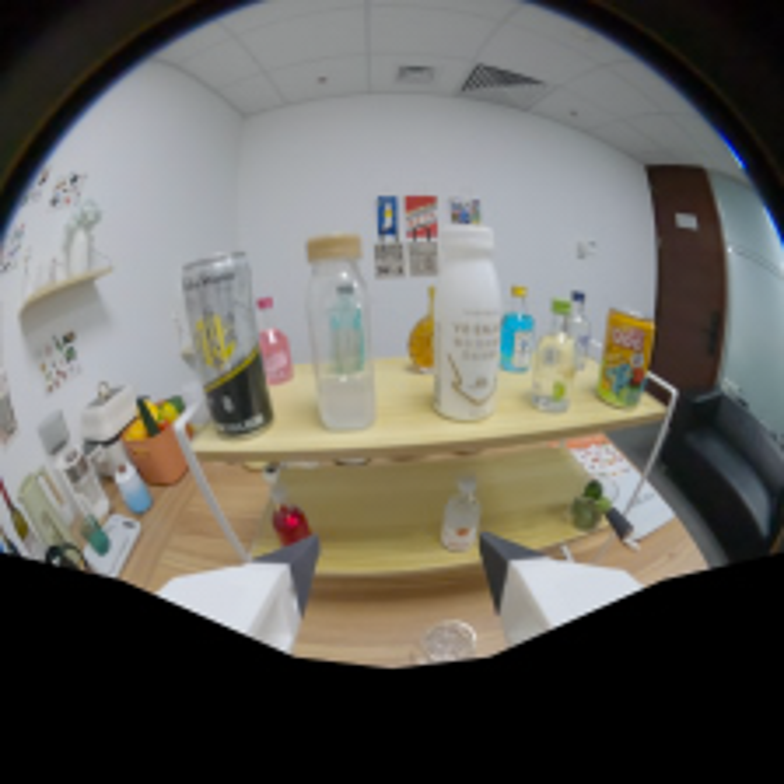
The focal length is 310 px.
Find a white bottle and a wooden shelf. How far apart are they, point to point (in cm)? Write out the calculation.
White bottle: pixel (467, 323), depth ≈ 20.7 cm
Wooden shelf: pixel (393, 432), depth ≈ 23.2 cm
Difference across the image ≈ 9.4 cm
Depth difference = 23.2 - 20.7 = 2.5 cm
Total distance = √(difference across the image² + depth difference²) = √(9.4² + 2.5²) = 9.7 cm
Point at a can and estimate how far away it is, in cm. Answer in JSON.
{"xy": [225, 344], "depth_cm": 19.4}
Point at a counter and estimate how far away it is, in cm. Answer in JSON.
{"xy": [194, 509], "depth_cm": 55.5}
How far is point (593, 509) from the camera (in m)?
0.291
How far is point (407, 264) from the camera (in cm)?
187.0
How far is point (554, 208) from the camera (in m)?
1.703
